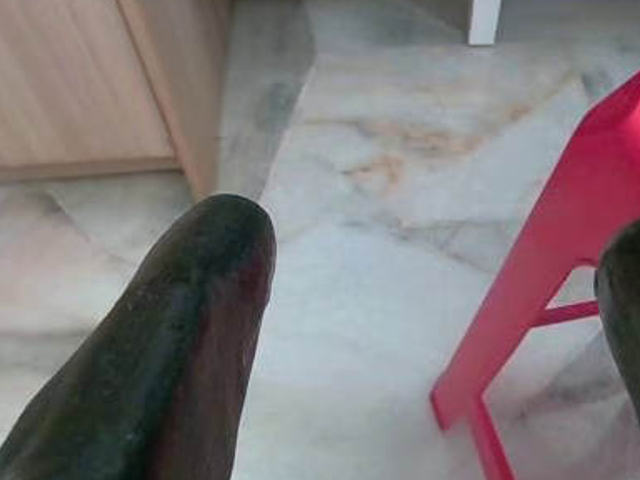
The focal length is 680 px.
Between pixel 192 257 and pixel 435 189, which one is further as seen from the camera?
pixel 435 189

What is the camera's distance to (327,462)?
639 mm

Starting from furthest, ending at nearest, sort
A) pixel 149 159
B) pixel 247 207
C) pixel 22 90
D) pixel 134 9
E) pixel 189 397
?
pixel 149 159 > pixel 22 90 > pixel 134 9 > pixel 247 207 > pixel 189 397

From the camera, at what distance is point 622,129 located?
10.56 inches

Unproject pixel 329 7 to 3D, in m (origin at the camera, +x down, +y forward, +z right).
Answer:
(-0.353, 1.012, 0.013)

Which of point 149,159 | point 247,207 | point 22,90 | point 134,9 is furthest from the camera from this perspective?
point 149,159

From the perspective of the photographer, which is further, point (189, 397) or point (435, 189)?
point (435, 189)

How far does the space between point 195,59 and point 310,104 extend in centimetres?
18.5

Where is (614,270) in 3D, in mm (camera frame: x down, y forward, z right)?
(5, 95, 43)

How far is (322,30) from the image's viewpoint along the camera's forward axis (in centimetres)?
98.1

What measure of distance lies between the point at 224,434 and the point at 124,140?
0.683m

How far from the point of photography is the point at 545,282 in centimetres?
36.2

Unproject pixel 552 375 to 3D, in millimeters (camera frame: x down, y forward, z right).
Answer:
(138, 657, 233)

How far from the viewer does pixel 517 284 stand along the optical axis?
1.331ft

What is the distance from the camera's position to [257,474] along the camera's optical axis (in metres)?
0.639

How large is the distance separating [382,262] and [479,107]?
275 mm

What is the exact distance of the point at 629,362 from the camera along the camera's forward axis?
3.63 inches

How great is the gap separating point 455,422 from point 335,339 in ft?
0.526

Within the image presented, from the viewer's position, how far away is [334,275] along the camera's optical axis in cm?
75.3

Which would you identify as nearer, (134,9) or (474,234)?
(134,9)

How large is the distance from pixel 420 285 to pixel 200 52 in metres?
0.374

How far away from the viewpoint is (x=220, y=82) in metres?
0.905

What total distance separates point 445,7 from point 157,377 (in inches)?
40.26
